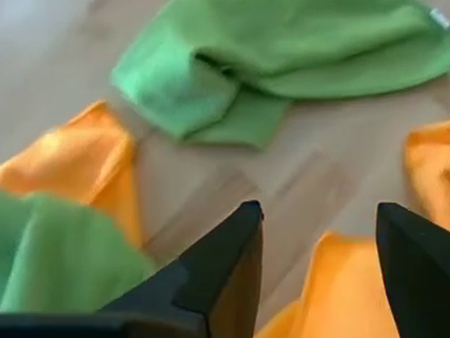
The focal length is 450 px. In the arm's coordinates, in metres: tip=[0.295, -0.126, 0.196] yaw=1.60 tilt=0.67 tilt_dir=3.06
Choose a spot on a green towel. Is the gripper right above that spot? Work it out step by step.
Green towel: at (17, 255)
Spot straight below the gripper: (270, 266)
Error right in the image ≈ -0.142 m
Error up in the image ≈ 0.002 m
Image right, in the arm's axes = (cos(yaw), sin(yaw)) = (cos(1.60), sin(1.60)) = (-0.029, 1.000)
Image up, in the arm's axes = (-sin(yaw), cos(yaw)) = (-1.000, -0.029)
Move = error right × image right + error up × image up = -0.142 × (-0.029, 1.000) + 0.002 × (-1.000, -0.029) = (0.002, -0.142) m
New position = tip + move = (0.295, -0.126) + (0.002, -0.142) = (0.297, -0.268) m
Length of the move = √(0.002² + (-0.142)²) = 0.142 m
Lined up (within 0.02 m)? 0.142 ≥ 0.02, so no
